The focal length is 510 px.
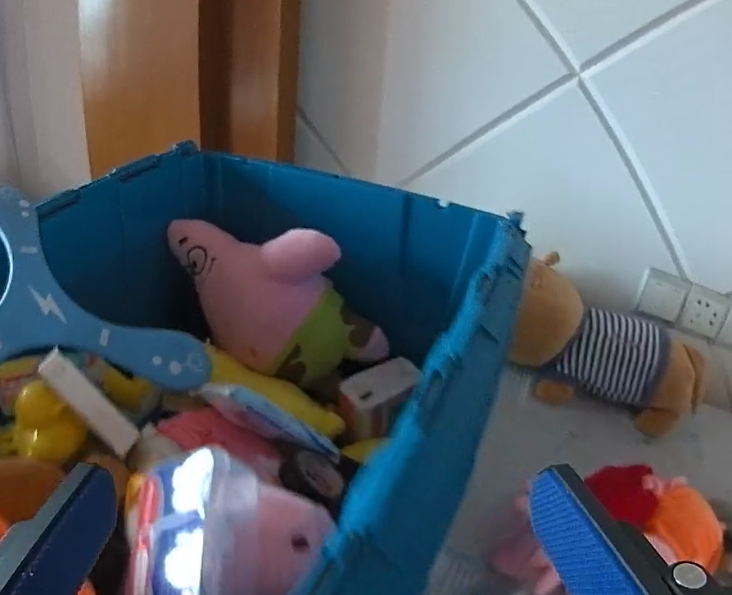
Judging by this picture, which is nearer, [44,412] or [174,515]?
[174,515]

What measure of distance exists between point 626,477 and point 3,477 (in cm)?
55.2

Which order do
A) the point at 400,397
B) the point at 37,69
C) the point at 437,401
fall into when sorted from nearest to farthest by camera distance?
the point at 437,401 → the point at 400,397 → the point at 37,69

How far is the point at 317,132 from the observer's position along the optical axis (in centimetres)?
83.6

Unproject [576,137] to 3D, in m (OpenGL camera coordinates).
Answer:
(0.315, 0.238, -0.677)

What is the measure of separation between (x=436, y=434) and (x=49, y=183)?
4.560 feet

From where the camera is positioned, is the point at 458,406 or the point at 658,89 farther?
the point at 658,89

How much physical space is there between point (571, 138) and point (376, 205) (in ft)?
1.22

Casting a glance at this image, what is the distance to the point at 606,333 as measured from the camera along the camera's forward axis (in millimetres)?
661

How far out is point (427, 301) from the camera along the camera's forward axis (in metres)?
0.53

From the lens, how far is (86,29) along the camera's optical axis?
28.38 inches

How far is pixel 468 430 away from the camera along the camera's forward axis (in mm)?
255

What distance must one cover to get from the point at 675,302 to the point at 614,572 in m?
0.78

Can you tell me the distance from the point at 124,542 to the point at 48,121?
1.29 metres

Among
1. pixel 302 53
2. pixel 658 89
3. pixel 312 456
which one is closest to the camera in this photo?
pixel 312 456

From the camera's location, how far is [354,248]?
53.7 cm

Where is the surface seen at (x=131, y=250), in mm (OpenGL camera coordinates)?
(-251, 53, -500)

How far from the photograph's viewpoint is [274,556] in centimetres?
20.0

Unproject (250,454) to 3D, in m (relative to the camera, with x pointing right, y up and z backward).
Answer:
(-0.083, -0.114, -0.347)

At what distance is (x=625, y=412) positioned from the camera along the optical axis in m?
0.68

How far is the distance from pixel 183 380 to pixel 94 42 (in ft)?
2.36

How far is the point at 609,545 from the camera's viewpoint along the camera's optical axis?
0.258ft

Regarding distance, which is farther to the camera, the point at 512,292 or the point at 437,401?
the point at 512,292
